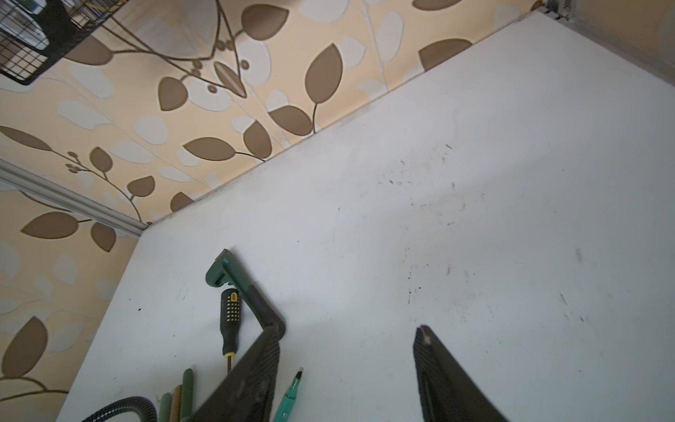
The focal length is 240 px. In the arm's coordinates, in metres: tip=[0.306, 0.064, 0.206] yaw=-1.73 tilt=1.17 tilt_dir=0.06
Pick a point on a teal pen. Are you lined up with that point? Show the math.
Teal pen: at (287, 403)
Spot straight below the gripper: (432, 372)
Gap right in the picture ≈ -0.167 m
Gap up in the picture ≈ -0.023 m
Picture right, in the arm's axes = (cos(yaw), sin(yaw)) = (cos(-1.73), sin(-1.73)) = (-0.159, -0.987)
Picture up, in the arm's axes = (-sin(yaw), cos(yaw)) = (0.987, -0.159)
Move = gap right × picture right + gap up × picture up = -0.167 × (-0.159, -0.987) + (-0.023) × (0.987, -0.159) = (0.004, 0.168) m
Target = tip + move = (0.306, 0.064) + (0.004, 0.168) = (0.310, 0.232) m
Length of the move = √(0.004² + 0.168²) = 0.168 m
Lined up (within 0.02 m)? 0.168 ≥ 0.02, so no
